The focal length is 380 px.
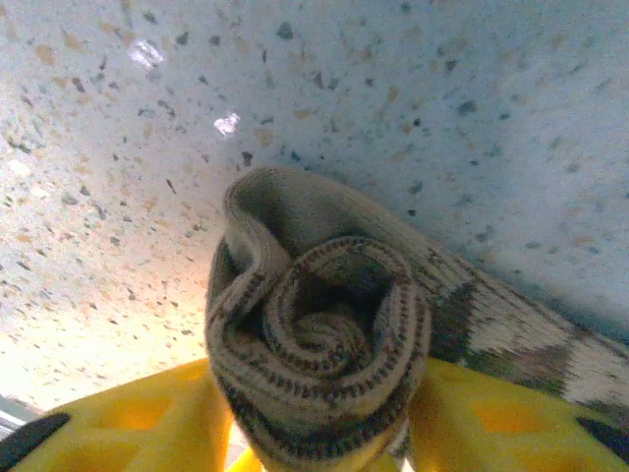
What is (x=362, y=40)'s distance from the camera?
0.064 metres

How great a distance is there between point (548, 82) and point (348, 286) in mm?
52

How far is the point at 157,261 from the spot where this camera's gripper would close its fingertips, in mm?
53

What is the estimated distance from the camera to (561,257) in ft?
0.278

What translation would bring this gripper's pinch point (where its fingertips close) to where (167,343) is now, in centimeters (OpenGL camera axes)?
(-5.1, -0.2, -3.5)

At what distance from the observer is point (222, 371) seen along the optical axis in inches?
2.59

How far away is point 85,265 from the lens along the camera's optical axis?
0.363 ft

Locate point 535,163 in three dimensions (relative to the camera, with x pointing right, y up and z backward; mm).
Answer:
(42, 14, -73)

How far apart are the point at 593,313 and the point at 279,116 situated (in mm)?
88

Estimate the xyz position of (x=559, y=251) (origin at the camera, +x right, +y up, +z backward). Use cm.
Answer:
(5.4, -0.3, -8.4)

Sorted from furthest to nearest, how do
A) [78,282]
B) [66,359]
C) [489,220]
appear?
[66,359] → [78,282] → [489,220]

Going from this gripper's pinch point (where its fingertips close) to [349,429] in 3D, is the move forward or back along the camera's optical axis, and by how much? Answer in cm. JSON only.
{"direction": "back", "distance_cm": 2.6}

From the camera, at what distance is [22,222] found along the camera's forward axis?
4.07 inches

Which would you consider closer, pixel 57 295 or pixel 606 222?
pixel 606 222

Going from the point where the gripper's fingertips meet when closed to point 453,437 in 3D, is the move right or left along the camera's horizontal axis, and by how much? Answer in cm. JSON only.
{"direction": "right", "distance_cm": 2.2}

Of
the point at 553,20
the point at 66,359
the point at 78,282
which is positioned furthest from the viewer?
the point at 66,359

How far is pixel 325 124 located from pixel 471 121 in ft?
0.088

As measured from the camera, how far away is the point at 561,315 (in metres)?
0.095

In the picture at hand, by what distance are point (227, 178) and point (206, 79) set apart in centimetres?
2.1

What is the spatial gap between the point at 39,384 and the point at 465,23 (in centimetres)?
20.0

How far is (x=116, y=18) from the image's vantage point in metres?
0.068

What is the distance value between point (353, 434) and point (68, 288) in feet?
0.327

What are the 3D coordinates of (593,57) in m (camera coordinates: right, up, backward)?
(0.045, 0.029, -0.061)

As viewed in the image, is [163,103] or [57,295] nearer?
[163,103]

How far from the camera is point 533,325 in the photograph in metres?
0.086

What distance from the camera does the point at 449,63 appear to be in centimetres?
6.4

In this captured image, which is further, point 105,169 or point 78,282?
point 78,282
